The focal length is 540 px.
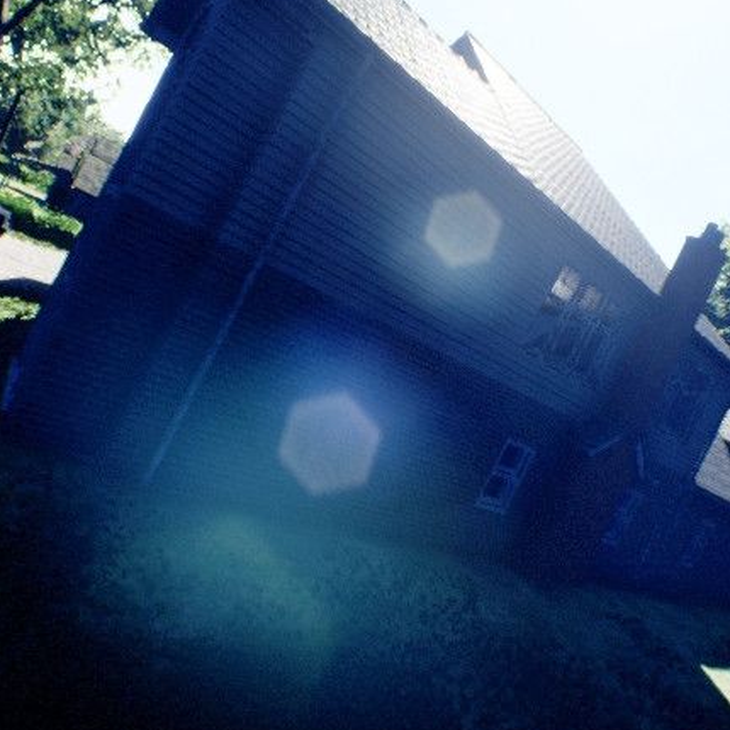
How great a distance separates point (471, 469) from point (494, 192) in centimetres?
551

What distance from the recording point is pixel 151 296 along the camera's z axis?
25.6 feet

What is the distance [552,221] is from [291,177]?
5.24 m

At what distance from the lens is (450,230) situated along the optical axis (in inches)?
358

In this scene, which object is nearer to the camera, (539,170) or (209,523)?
(209,523)

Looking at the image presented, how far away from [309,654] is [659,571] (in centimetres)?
1416

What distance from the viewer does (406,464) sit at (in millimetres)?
10306

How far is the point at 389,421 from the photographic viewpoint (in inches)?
386

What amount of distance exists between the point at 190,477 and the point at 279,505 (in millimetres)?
1585

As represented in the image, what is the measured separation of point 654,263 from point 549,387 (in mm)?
5964

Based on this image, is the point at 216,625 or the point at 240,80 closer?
the point at 216,625

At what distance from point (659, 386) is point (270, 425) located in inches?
366

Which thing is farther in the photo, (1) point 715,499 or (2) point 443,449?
(1) point 715,499

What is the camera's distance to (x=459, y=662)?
299 inches

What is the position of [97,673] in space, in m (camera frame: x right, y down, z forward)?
(-2.24, 2.59, 5.05)

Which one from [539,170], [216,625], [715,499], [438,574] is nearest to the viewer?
[216,625]

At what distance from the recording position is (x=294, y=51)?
7556 mm

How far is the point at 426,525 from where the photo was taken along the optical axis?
11.1 meters

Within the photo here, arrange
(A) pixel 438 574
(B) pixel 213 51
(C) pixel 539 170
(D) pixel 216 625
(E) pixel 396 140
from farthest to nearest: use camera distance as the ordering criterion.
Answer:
(C) pixel 539 170
(A) pixel 438 574
(E) pixel 396 140
(B) pixel 213 51
(D) pixel 216 625

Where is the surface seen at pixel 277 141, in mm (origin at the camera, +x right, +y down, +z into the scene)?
(-1183, -3089, 7349)

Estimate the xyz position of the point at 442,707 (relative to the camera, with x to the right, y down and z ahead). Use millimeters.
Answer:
(948, 4019, 6747)

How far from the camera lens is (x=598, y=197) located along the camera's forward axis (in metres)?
13.8

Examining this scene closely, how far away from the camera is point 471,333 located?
10053 mm
